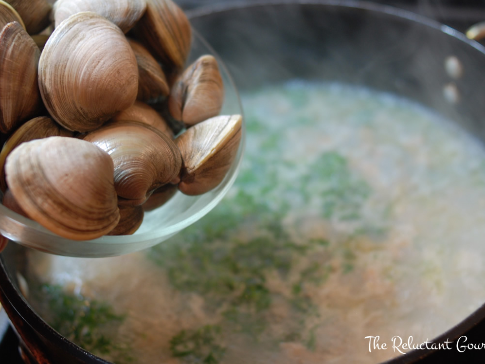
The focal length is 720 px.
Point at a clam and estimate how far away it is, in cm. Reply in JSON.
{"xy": [87, 72], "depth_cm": 29.5}
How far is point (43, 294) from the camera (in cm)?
37.1
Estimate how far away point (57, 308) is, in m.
0.365
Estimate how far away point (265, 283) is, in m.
0.378
